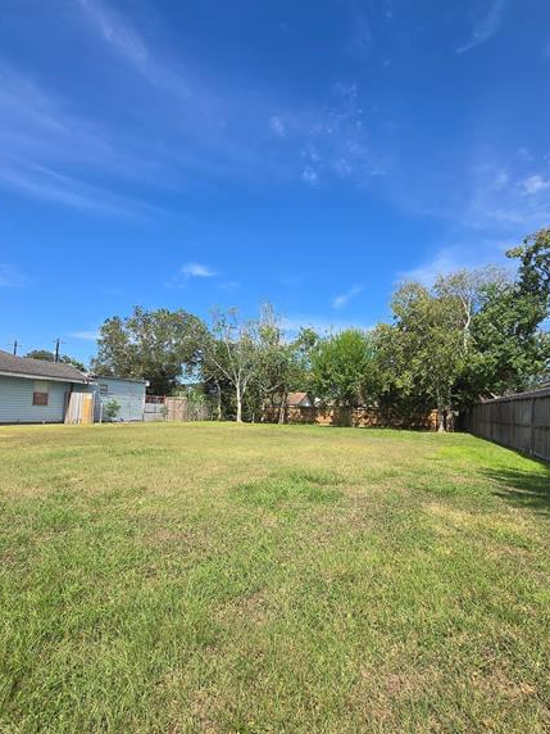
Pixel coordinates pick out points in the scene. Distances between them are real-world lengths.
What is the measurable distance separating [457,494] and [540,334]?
1087 inches

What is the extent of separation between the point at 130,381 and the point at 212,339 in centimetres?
715

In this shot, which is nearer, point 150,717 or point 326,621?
point 150,717

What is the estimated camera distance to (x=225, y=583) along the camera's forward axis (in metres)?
2.99

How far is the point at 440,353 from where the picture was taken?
25.2 metres

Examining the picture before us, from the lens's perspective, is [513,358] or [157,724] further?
[513,358]

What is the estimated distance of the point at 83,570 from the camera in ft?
10.4

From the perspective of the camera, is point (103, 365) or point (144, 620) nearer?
point (144, 620)

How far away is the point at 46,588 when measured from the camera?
2849 millimetres

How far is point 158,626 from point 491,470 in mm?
8026

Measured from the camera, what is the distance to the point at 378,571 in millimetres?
3245

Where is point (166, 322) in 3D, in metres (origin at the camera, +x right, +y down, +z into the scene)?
(-10.88, -4.28, 44.18)

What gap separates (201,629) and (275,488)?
374 cm

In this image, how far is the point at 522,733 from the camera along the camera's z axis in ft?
5.68

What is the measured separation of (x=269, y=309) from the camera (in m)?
31.9

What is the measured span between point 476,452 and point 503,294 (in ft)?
68.8

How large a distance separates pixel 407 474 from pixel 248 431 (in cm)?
1287

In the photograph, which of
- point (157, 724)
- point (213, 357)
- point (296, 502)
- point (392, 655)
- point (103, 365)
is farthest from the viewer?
point (103, 365)

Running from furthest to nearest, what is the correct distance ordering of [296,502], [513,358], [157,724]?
[513,358], [296,502], [157,724]

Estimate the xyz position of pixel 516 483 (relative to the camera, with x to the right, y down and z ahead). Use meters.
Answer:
(3.95, 1.92, 7.21)

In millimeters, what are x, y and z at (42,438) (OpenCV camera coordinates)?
(-6892, 2148, 12946)

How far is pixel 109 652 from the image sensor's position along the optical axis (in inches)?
85.2

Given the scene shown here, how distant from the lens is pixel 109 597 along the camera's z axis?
2.75 metres
